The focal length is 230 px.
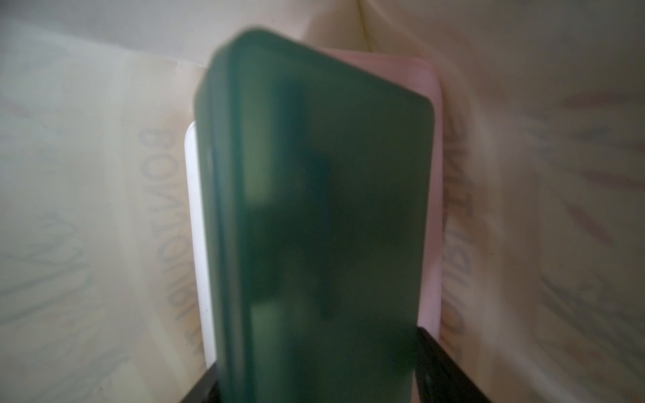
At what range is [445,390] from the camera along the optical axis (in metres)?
0.063

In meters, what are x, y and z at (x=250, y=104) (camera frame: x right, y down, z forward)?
(-0.018, -0.023, 0.055)

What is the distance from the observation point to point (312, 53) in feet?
0.203

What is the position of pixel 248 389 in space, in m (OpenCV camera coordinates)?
(-0.020, 0.044, 0.059)

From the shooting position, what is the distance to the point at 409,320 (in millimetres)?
89

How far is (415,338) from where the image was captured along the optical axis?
0.288 ft

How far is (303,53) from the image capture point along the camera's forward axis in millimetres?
61

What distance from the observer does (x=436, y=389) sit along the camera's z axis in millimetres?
66

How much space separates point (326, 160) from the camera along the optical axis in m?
0.065

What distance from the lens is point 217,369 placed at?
67 mm

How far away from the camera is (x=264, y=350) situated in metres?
0.061

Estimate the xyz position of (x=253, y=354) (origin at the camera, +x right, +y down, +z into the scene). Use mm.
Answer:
(-19, 36, 59)
